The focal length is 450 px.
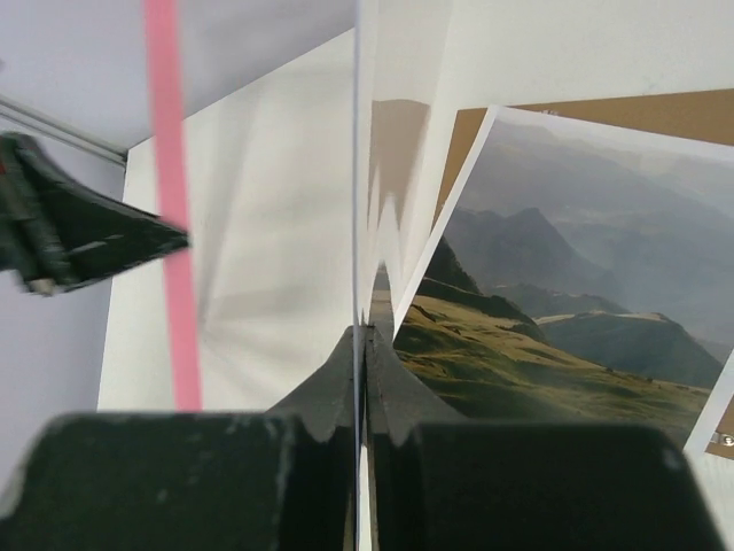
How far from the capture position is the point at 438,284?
0.485m

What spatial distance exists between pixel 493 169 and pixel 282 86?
1.307 feet

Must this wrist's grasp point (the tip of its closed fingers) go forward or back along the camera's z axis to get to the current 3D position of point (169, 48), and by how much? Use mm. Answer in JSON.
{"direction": "forward", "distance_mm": 154}

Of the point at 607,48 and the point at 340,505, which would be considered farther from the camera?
the point at 607,48

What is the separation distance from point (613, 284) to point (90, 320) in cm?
92.9

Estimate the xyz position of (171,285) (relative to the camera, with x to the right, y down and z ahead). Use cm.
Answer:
(-15.0, 0.3, 34.0)

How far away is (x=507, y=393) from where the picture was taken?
422 millimetres

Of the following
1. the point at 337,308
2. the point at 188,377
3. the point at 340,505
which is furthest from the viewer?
the point at 337,308

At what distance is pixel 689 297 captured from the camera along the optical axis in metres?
0.359

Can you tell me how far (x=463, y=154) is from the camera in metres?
0.498

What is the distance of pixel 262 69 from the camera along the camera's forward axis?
29.73 inches

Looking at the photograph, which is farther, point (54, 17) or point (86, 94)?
point (86, 94)

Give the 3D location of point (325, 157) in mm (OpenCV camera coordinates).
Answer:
(-60, -171, 618)

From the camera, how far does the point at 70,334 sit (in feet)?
2.825

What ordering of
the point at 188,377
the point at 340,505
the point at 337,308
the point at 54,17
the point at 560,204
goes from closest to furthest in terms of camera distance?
the point at 340,505
the point at 188,377
the point at 560,204
the point at 337,308
the point at 54,17

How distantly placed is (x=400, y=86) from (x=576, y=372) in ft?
1.257

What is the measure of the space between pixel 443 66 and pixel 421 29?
0.058 metres

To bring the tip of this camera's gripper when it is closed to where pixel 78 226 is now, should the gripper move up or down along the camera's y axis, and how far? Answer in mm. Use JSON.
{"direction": "up", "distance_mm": 53}

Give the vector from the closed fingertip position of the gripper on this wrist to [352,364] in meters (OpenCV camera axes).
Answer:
(-0.002, 0.002, -0.043)

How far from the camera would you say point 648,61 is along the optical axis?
0.413 metres

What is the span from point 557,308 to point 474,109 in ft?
0.795

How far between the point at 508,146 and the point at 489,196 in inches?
2.25

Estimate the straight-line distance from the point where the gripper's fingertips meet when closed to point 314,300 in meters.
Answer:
0.434

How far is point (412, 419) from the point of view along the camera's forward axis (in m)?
0.075

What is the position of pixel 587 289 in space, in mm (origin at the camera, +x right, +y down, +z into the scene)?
(198, 7, 402)

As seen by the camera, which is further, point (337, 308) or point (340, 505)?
point (337, 308)

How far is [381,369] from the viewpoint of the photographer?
0.343 ft
